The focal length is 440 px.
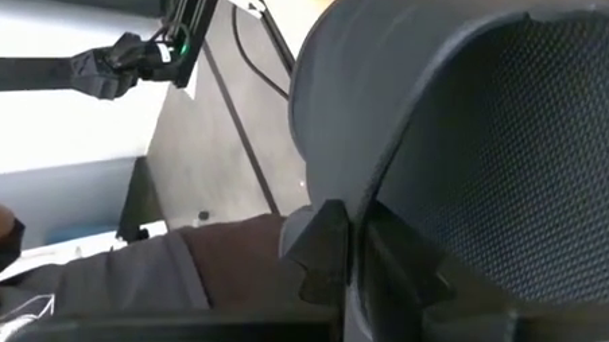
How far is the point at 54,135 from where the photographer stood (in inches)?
123.77

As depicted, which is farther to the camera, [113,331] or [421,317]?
[421,317]

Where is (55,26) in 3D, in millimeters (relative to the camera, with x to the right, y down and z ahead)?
(-1468, -858, 2553)

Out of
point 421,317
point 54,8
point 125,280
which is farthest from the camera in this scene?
point 54,8

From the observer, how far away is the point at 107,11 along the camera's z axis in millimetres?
2653

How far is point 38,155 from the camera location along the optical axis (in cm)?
321.8

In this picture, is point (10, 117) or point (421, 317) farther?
point (10, 117)

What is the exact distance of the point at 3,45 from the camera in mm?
2475

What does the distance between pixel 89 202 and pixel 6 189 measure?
2.001 feet

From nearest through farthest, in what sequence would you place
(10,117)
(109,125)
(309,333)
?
(309,333)
(10,117)
(109,125)

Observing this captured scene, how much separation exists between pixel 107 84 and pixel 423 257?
68.3cm

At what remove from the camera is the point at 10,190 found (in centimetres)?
331.6

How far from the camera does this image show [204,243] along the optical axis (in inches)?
33.03

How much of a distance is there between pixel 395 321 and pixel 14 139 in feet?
11.704

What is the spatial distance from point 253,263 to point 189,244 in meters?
0.128

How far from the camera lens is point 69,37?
2.618 m

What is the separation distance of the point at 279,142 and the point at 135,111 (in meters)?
1.728

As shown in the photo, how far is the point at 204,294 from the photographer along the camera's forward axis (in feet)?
2.416

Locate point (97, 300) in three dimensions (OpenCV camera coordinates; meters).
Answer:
(-0.321, 0.201, 0.696)

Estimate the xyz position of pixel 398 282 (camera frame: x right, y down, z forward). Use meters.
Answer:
(0.015, 0.017, 0.070)

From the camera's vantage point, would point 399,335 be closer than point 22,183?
Yes

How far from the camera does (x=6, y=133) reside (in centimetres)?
295.8

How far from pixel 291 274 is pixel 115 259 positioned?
31.35 inches
